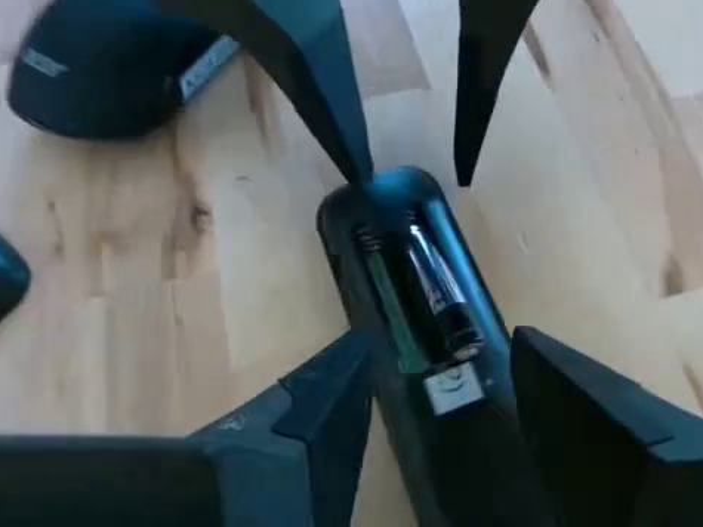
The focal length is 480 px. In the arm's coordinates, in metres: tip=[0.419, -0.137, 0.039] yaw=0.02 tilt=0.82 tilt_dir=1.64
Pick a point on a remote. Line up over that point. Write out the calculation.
Remote: at (413, 314)
Where the gripper would land: (445, 368)
Offset right in the picture ≈ -0.009 m
Offset up in the picture ≈ 0.015 m
Picture right, in the arm's axes = (cos(yaw), sin(yaw)) = (cos(0.02), sin(0.02)) = (1.000, 0.020)
Picture up, in the arm's axes = (-sin(yaw), cos(yaw)) = (-0.020, 1.000)
Move = offset right × picture right + offset up × picture up = -0.009 × (1.000, 0.020) + 0.015 × (-0.020, 1.000) = (-0.009, 0.015) m
New position = tip + move = (0.419, -0.137) + (-0.009, 0.015) = (0.410, -0.122) m
Length of the move = √((-0.009)² + 0.015²) = 0.017 m
Lined up to begin with (within 0.02 m)? 0.017 < 0.02, so yes
